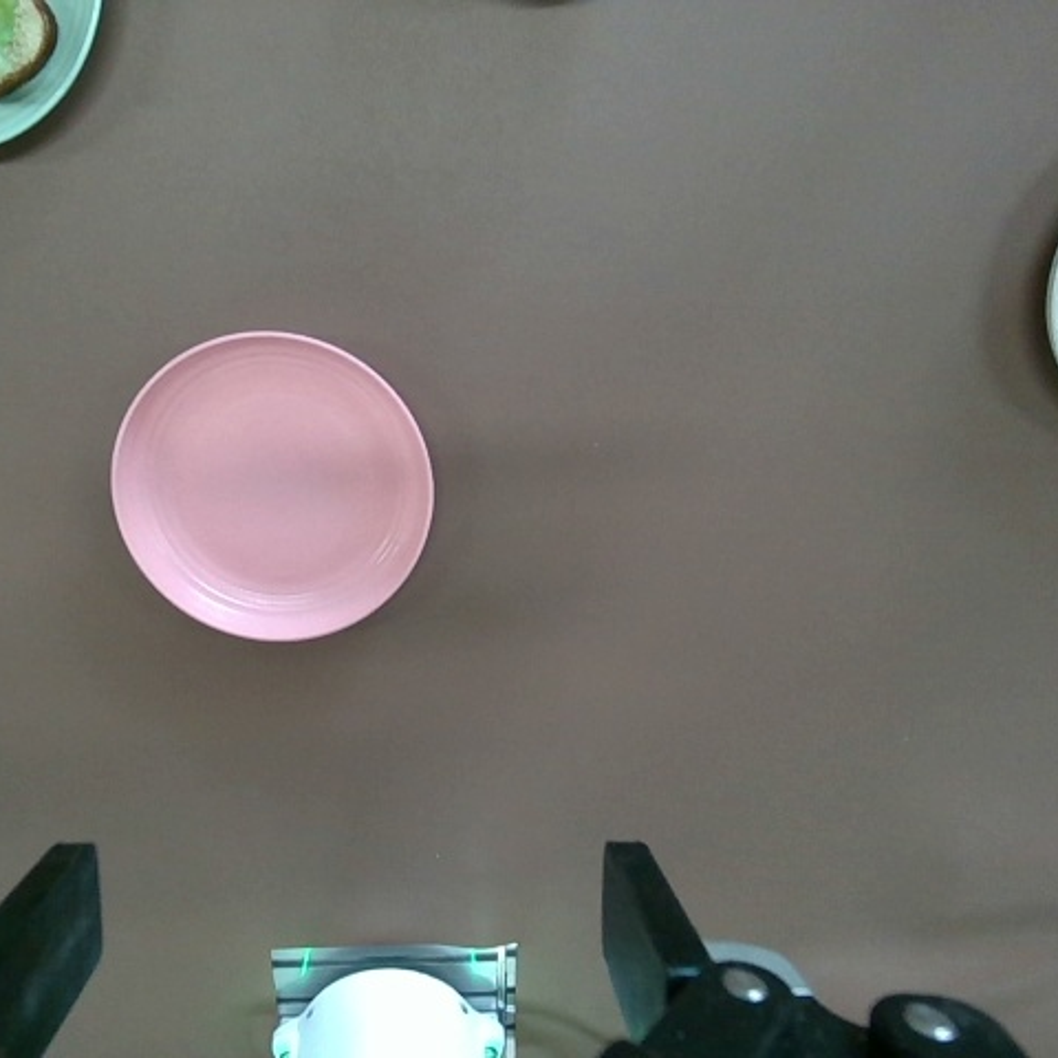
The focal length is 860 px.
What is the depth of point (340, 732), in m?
0.610
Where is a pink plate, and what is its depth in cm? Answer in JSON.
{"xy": [272, 468], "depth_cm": 54.5}
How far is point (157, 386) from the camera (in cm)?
51.1
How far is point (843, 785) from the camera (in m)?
0.628
